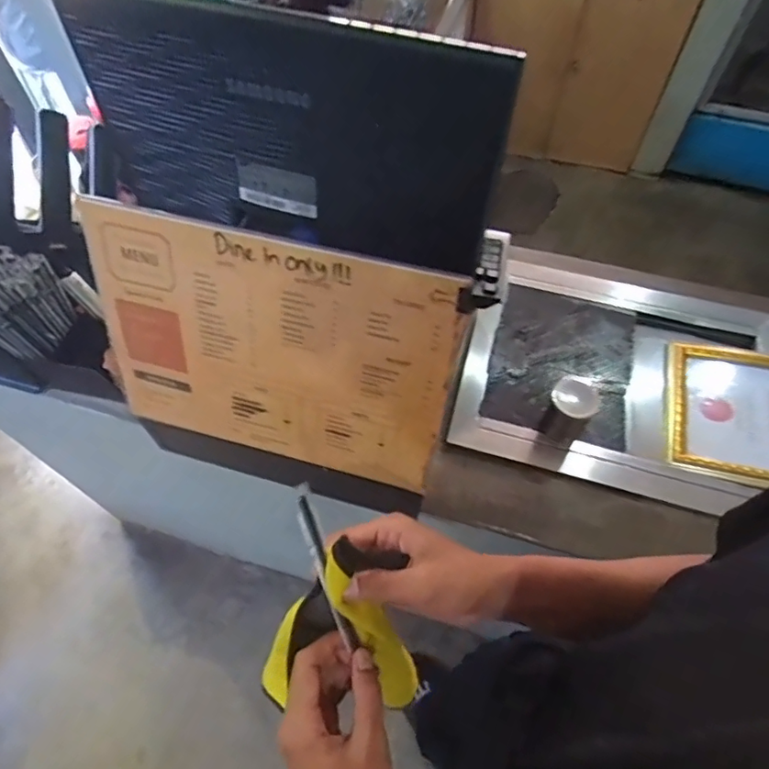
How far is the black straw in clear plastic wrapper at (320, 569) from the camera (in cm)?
37.8
